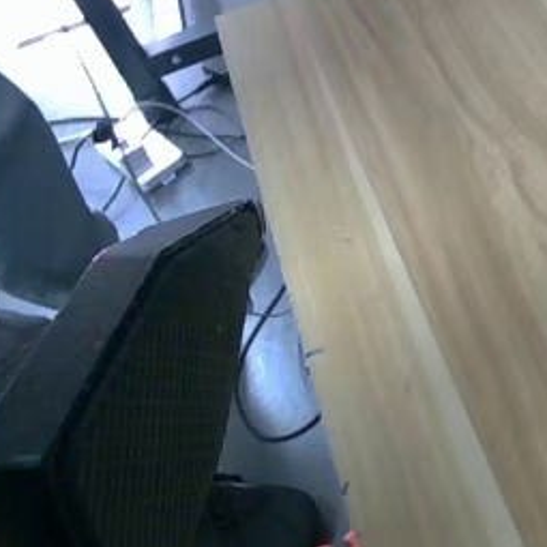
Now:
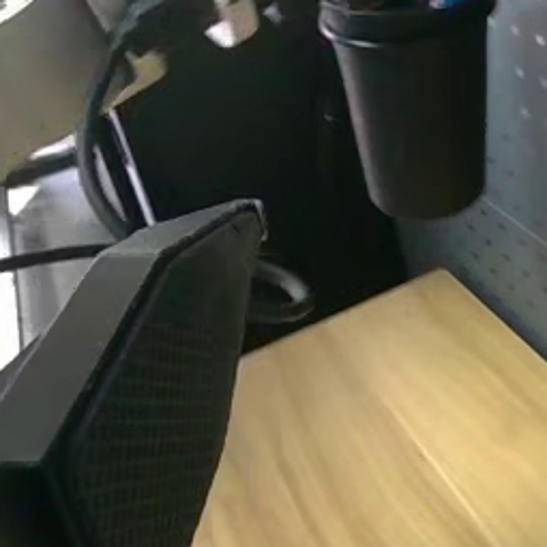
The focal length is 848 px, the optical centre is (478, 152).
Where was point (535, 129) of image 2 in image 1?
out of view
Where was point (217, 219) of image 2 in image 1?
on the gripper
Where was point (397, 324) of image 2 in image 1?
out of view
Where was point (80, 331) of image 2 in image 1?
on the gripper
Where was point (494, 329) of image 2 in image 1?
out of view
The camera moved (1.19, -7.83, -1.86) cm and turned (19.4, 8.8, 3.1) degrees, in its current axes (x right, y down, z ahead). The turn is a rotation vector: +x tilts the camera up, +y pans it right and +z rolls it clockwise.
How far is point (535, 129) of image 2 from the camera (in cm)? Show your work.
Match in image 1: out of view, so can't triangulate
Depth ≈ 45.3 cm
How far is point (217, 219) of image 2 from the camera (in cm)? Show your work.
Match in image 1: it moves with the camera, so can't triangulate
Depth ≈ 9.4 cm
